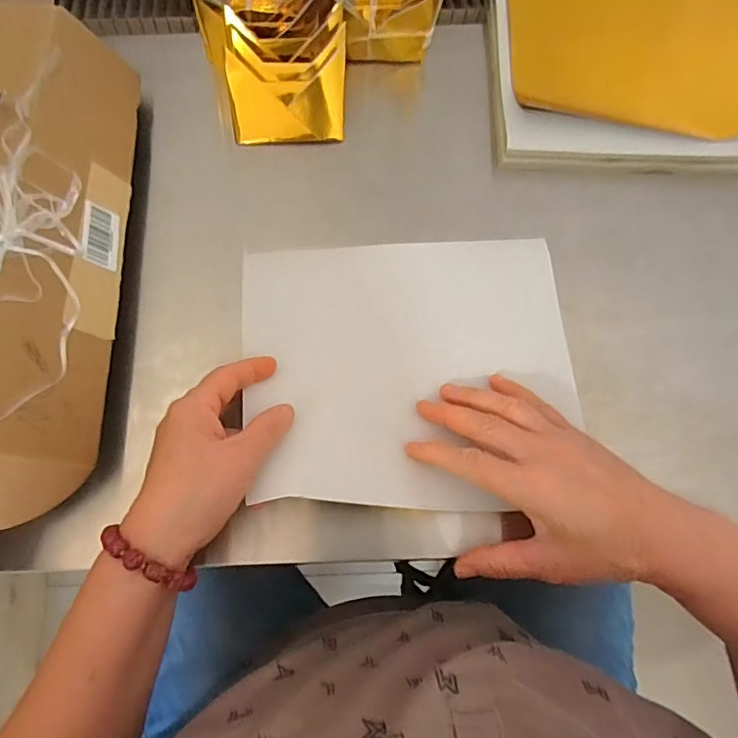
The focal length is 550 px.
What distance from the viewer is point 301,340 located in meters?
0.403

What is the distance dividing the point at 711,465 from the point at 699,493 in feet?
0.074

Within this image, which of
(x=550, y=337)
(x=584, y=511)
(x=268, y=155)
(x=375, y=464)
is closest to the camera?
(x=584, y=511)

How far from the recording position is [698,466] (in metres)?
0.405

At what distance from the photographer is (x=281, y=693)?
0.281 metres

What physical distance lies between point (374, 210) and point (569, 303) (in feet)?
0.573

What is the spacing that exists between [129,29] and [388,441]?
19.57 inches

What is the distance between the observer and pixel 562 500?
0.328m

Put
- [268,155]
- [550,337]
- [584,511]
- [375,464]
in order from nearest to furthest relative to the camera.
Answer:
[584,511] → [375,464] → [550,337] → [268,155]

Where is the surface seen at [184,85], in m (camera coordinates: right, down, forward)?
(-0.171, -0.262, 0.490)

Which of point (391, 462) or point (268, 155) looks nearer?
point (391, 462)

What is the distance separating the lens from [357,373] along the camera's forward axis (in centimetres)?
40.5

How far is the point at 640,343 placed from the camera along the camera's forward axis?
1.435ft

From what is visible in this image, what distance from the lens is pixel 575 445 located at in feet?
1.180

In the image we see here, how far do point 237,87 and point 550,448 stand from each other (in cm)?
38.6

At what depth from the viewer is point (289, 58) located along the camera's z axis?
0.475 m

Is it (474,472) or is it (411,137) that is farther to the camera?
(411,137)

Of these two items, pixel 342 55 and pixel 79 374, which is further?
pixel 342 55

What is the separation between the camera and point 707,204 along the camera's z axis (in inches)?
18.77

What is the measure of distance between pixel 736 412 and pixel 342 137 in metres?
0.382

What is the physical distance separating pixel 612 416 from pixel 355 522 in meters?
0.207

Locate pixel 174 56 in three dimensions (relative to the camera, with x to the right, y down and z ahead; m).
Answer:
(-0.182, -0.291, 0.492)

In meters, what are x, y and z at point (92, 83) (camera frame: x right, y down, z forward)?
(-0.217, -0.223, 0.408)
